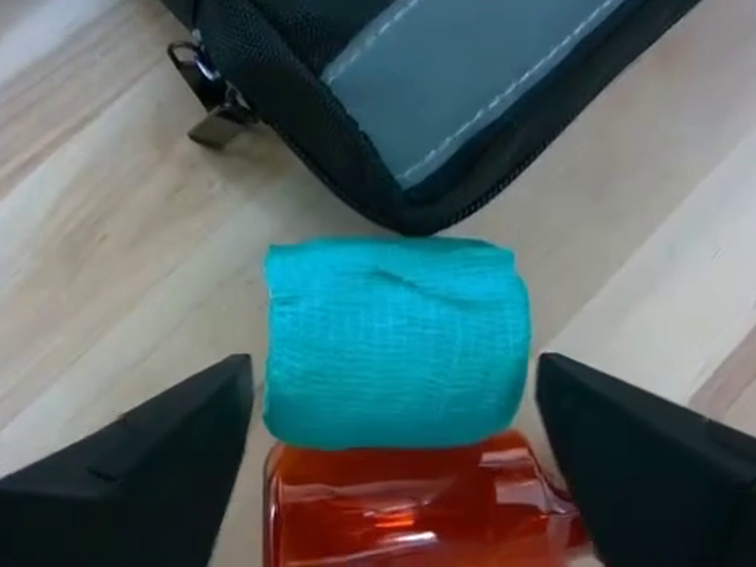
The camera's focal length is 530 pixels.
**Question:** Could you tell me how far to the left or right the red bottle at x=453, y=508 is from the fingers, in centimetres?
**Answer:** Right by 1.3 centimetres.

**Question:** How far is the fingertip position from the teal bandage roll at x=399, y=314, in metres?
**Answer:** 0.017 metres.

